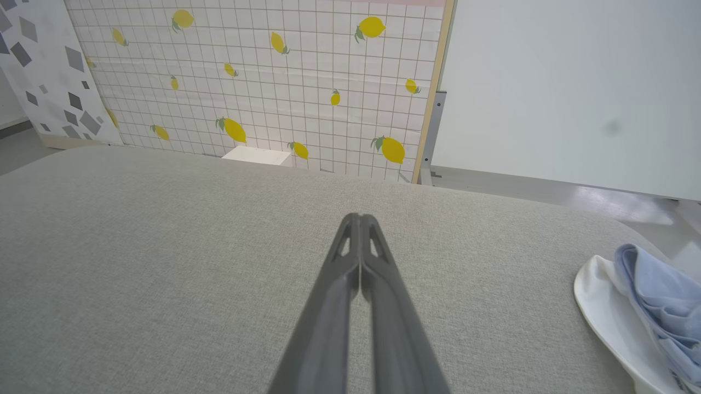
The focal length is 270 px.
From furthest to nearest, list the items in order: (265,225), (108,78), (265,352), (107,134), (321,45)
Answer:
(107,134), (108,78), (321,45), (265,225), (265,352)

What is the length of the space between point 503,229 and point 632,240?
0.20 m

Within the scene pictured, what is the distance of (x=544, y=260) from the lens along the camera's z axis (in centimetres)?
30.6

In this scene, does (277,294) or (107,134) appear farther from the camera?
(107,134)

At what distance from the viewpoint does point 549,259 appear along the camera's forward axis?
30.8 cm

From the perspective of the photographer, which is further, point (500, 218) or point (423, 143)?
point (423, 143)

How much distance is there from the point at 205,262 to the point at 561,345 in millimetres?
336

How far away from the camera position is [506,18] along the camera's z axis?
78.8cm

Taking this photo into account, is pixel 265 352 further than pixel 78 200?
No

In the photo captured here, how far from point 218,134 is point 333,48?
55.3 centimetres

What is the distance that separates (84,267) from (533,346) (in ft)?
1.40

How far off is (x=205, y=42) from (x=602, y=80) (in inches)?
49.55

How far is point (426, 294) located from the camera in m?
0.26

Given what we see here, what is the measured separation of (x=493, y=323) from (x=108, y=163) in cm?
61.2

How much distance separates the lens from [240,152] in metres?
1.00

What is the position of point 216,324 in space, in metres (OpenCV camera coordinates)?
(-0.114, 0.108, 0.226)

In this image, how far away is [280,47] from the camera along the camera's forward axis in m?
0.81

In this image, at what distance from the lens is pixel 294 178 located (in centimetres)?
43.4

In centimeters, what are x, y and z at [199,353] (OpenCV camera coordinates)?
(-11.9, 12.3, 20.7)

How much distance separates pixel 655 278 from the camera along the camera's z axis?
0.803 ft

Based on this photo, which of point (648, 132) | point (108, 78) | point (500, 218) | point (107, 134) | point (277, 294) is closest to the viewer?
point (277, 294)

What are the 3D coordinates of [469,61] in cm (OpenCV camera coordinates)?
(37.9, -43.8, 87.0)

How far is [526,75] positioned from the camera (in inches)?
33.88
